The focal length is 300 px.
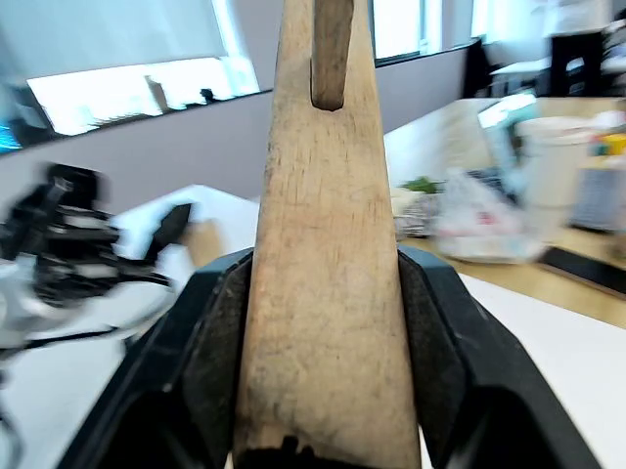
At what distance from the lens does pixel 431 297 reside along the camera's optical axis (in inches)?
2.45

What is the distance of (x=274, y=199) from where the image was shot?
0.09m

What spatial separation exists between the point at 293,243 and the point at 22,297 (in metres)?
0.31

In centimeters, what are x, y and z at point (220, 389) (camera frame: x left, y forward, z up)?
(2.0, 6.0, -2.9)

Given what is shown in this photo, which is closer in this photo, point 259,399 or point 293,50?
point 259,399

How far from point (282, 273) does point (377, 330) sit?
2.8cm

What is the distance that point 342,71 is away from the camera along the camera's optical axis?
9.3 centimetres

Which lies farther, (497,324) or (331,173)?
(331,173)

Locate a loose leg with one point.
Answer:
[329,245]

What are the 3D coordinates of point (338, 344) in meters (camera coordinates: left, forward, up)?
(-0.005, 0.070, -0.023)

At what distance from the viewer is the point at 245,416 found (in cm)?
6.3

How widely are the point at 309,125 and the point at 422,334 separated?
0.07 meters

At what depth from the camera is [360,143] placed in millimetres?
99

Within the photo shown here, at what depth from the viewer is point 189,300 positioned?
0.210 feet

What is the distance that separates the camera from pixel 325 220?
0.09 metres

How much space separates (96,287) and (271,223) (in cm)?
28.0

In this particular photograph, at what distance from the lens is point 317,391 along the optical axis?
0.07 meters

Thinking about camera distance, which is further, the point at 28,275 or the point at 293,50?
the point at 28,275
